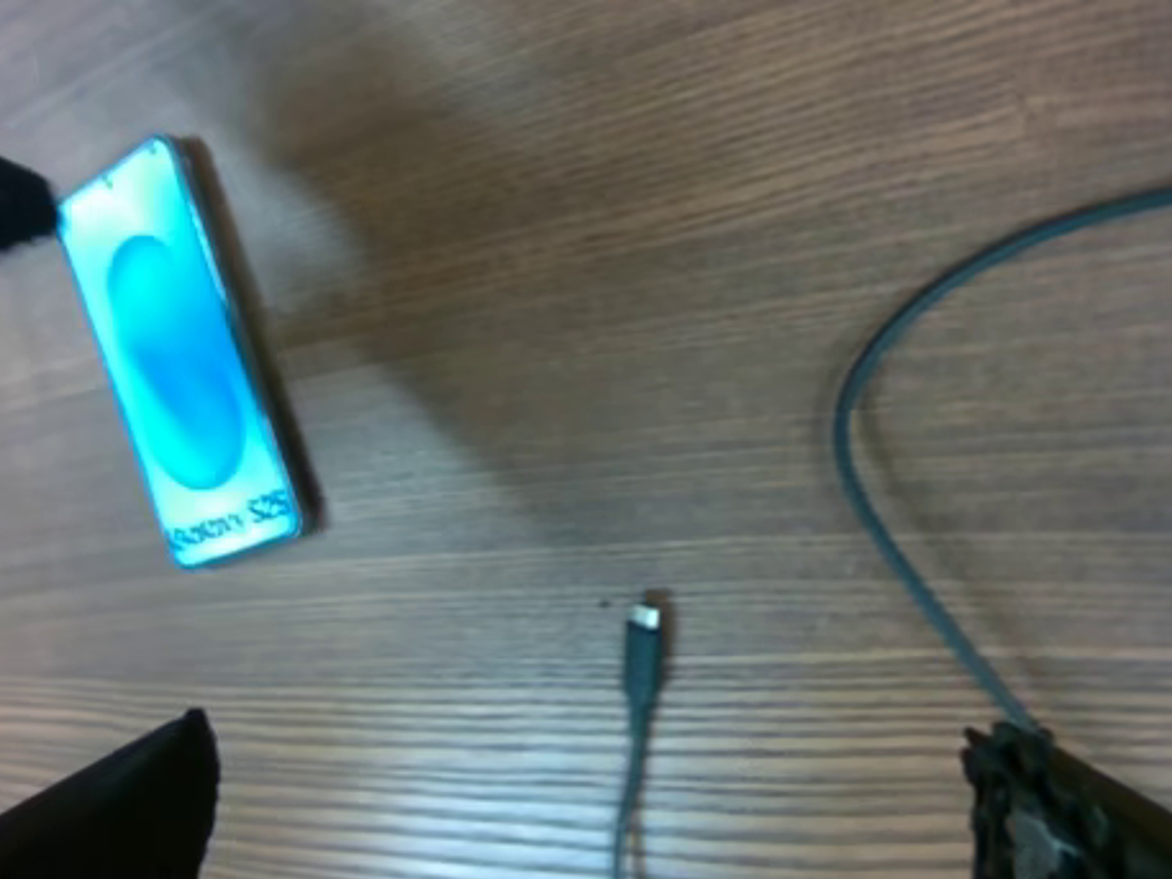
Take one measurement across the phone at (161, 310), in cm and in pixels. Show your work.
Actual size ~ 14.3 cm
Edges: (113, 167), (244, 550)
Apparent size = sqrt((244 - 113)**2 + (550 - 167)**2) = 405 px
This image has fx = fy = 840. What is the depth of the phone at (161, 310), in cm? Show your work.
Depth = focal length * actual size / apparent size = 840 * 14.3 / 405 = 29.7 cm
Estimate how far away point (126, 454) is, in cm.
32.4
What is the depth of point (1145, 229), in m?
0.186
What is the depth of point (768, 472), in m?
0.228
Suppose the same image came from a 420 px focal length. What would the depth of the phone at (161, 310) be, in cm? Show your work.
Depth = focal length * actual size / apparent size = 420 * 14.3 / 405 = 14.8 cm
